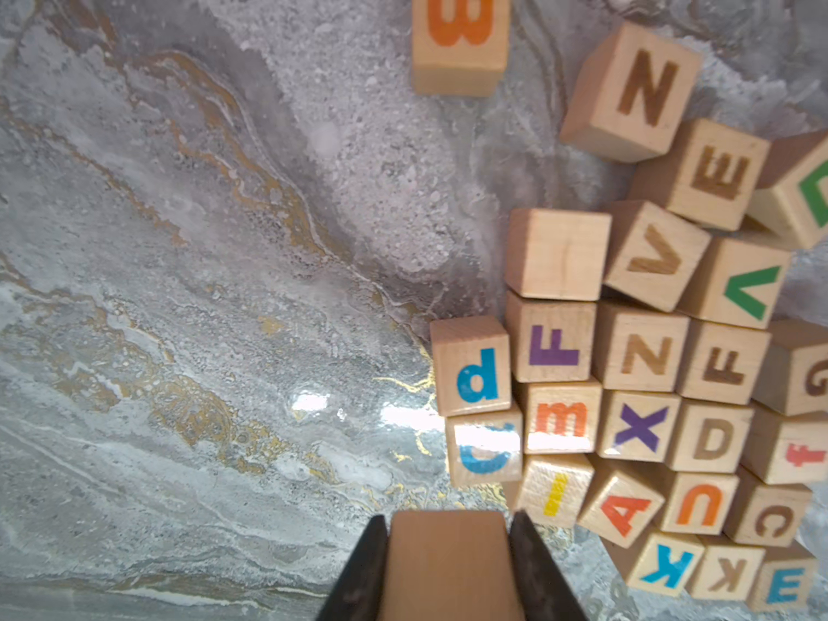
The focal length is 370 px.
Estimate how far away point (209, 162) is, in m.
0.141
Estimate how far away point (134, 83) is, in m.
0.133
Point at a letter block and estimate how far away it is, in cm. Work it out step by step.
Pixel: (635, 83)
Edges: (579, 76), (682, 114)
Size in pixels = √((682 − 579)² + (114 − 76)²) = 110 px
Actual size ≈ 3.7 cm
Depth = focal length × actual size / size in pixels = 370 × 3.7 / 110 = 12.4 cm
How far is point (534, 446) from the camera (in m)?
0.149
